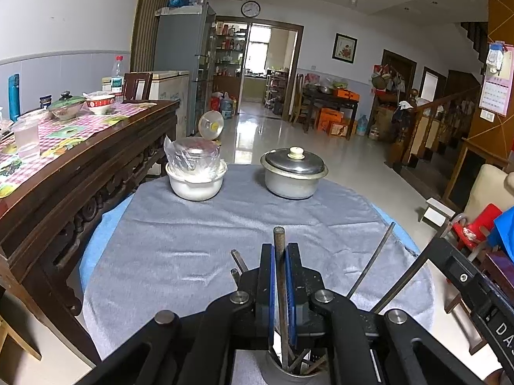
| true distance the metal pot at (x=294, y=172) to the grey cloth at (x=166, y=254) | 42.3 centimeters |
| the metal pot at (x=294, y=172) width estimate | 19.9 centimeters |
| closest between the metal pot at (x=294, y=172) and the grey cloth | the grey cloth |
